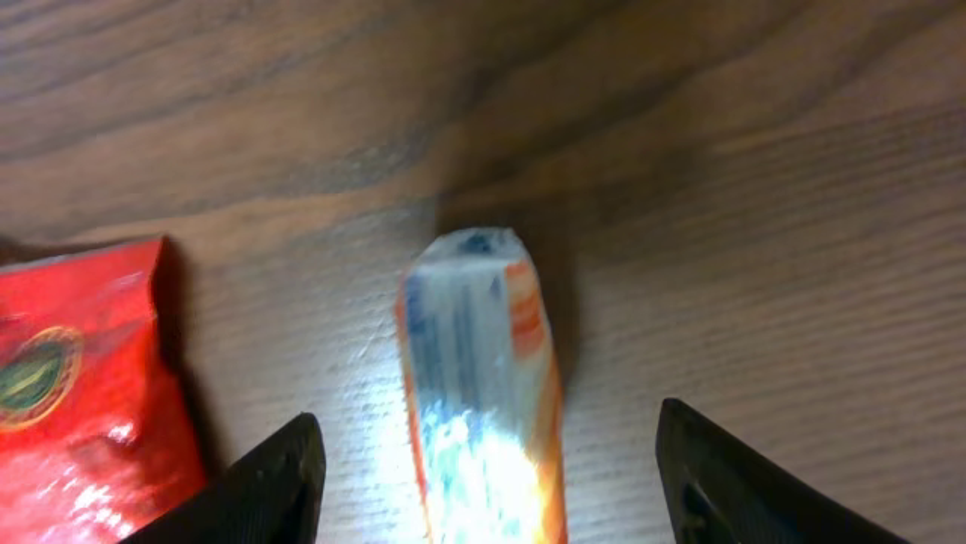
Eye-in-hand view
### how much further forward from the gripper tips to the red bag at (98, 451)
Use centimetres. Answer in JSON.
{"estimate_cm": 2.7}

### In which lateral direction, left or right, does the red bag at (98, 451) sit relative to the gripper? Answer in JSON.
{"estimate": "left"}

